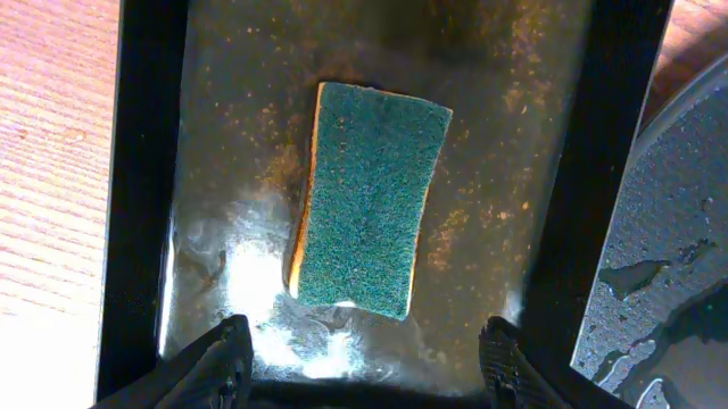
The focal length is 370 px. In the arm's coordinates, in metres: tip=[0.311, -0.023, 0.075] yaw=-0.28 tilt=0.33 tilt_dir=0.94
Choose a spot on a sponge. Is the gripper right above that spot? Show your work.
Sponge: pixel (380, 128)
Where the gripper would land: (349, 270)
Error right in the image ≈ 0.011 m
Error up in the image ≈ 0.055 m
Image right, in the arm's axes = (cos(yaw), sin(yaw)) = (cos(-0.28), sin(-0.28)) = (0.961, -0.276)
Image up, in the arm's axes = (-sin(yaw), cos(yaw)) = (0.276, 0.961)
Move = error right × image right + error up × image up = 0.011 × (0.961, -0.276) + 0.055 × (0.276, 0.961) = (0.026, 0.050) m
Target = tip + move = (0.311, -0.023) + (0.026, 0.050) = (0.337, 0.027) m
Length of the move = √(0.026² + 0.050²) = 0.056 m
Lined up (within 0.02 m)? 0.056 ≥ 0.02, so no
